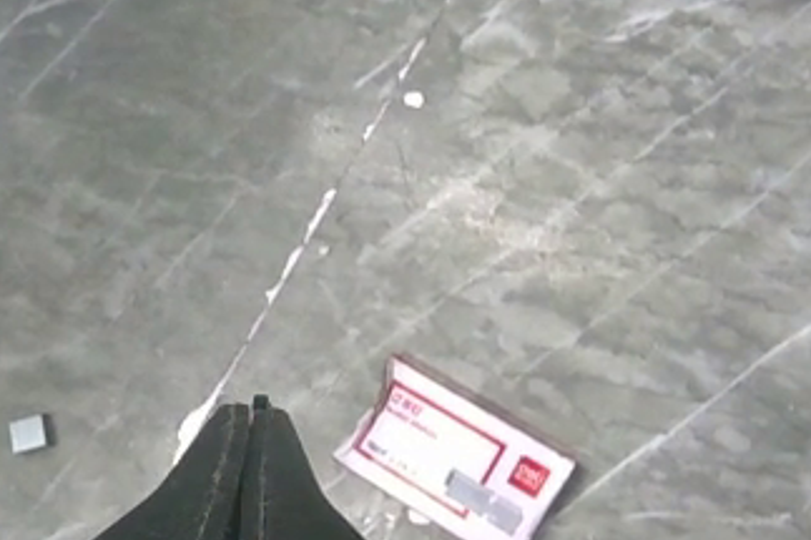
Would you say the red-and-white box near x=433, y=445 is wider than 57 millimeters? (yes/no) No
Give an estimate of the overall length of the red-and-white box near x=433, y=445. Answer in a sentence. At its longest, the red-and-white box near x=433, y=445 measures roughly 62 millimeters.
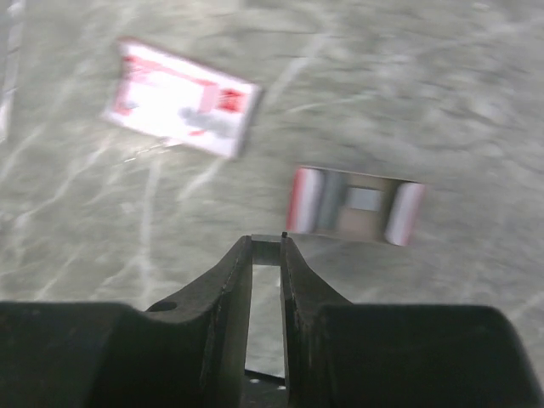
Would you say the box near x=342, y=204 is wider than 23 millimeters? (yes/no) Yes
